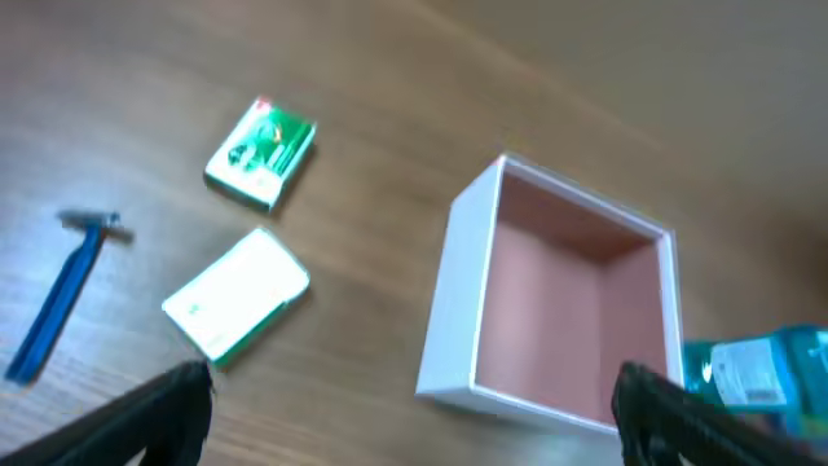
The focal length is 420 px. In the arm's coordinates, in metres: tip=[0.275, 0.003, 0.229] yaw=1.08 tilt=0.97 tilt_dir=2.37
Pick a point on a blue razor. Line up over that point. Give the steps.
Blue razor: at (65, 298)
Spot straight below the gripper: (284, 421)
Offset right in the picture ~ -0.150 m
Offset up in the picture ~ 0.069 m
Picture right, in the arm's axes = (cos(yaw), sin(yaw)) = (cos(1.08), sin(1.08)) = (0.471, 0.882)
Picture up, in the arm's axes = (-sin(yaw), cos(yaw)) = (-0.882, 0.471)
Move = offset right * picture right + offset up * picture up = -0.150 * (0.471, 0.882) + 0.069 * (-0.882, 0.471) = (-0.132, -0.100) m
Goal = tip + move = (0.275, 0.003) + (-0.132, -0.100) = (0.143, -0.097) m
Length of the move = sqrt((-0.132)**2 + (-0.100)**2) = 0.166 m
Lined up before the move (within 0.02 m)? 0.166 >= 0.02, so no
